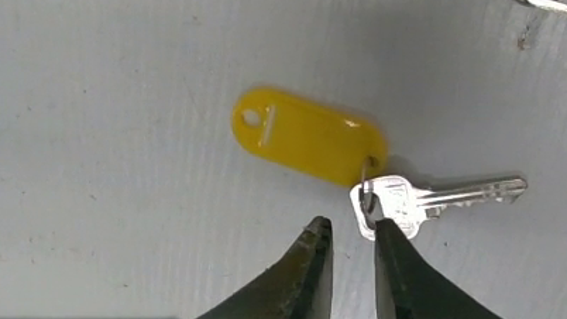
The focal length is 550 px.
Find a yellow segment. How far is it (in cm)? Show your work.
Position in the image: (323, 141)
Edge pixels: (233, 112), (385, 163)
Size in the image = sqrt((385 - 233)^2 + (163 - 112)^2) = 160 px
True size: about 4.9 cm
Distance = focal length * true size / size in the image = 550 * 4.9 / 160 = 16.8 cm
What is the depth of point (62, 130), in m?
0.18
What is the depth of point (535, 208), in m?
0.17
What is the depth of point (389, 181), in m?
0.17
